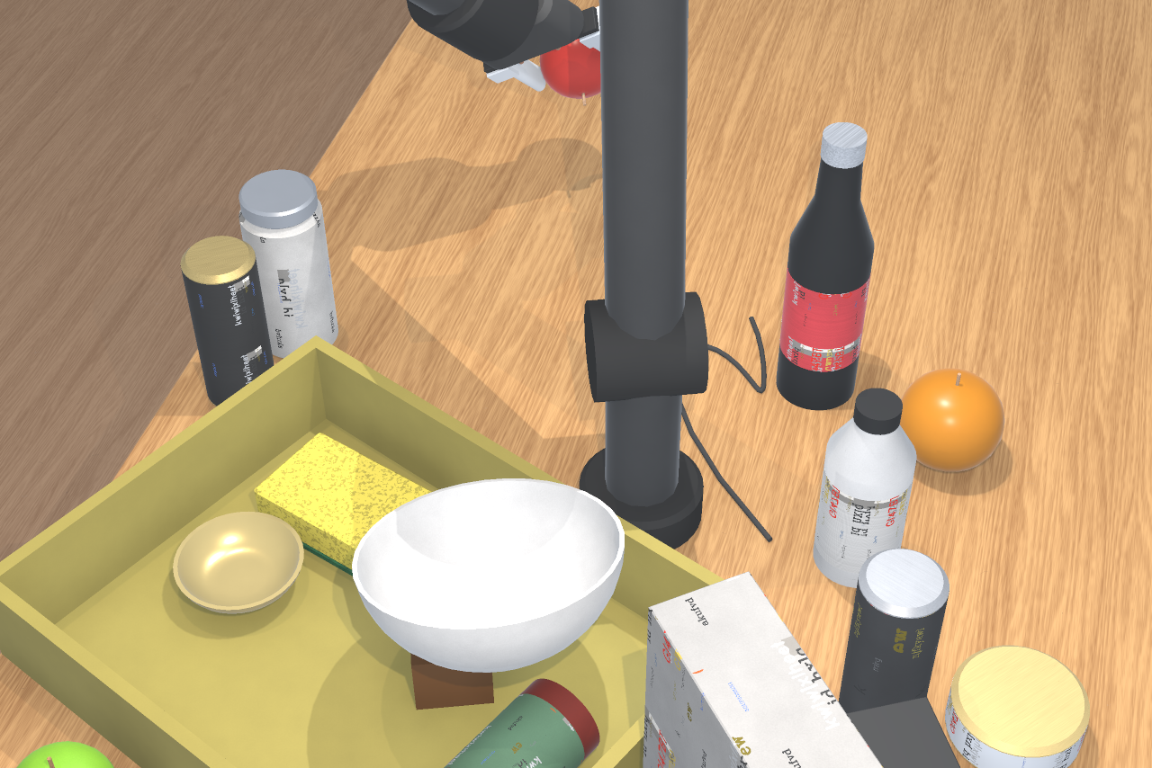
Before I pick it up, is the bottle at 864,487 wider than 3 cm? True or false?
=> true
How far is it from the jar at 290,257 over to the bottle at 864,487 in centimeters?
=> Around 45.7 cm, point to point.
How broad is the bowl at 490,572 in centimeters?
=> My estimate is 16.4 cm.
